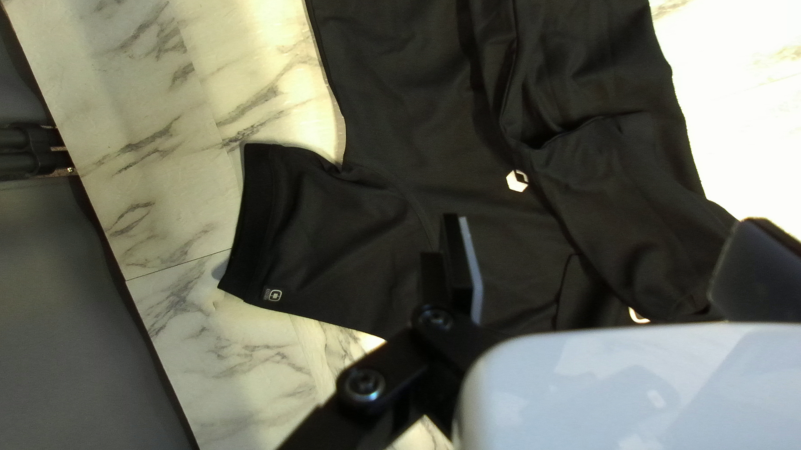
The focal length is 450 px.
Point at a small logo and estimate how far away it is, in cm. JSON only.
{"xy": [273, 294], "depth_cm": 45.3}
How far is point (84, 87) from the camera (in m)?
0.43
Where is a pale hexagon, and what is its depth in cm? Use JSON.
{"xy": [518, 179], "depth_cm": 41.8}
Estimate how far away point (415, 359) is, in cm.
9.8
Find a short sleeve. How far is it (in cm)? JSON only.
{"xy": [317, 233], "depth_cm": 44.1}
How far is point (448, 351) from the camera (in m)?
0.09
